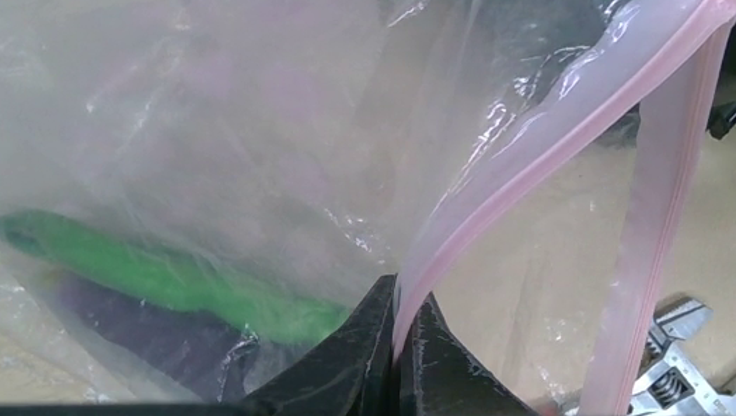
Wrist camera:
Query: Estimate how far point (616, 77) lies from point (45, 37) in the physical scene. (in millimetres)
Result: around 346 millimetres
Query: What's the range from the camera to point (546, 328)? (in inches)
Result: around 14.2 inches
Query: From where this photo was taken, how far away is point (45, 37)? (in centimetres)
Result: around 35.9 centimetres
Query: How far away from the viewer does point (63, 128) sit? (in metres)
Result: around 0.362 metres
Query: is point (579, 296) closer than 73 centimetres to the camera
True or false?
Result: true
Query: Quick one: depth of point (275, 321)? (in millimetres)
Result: around 337 millimetres
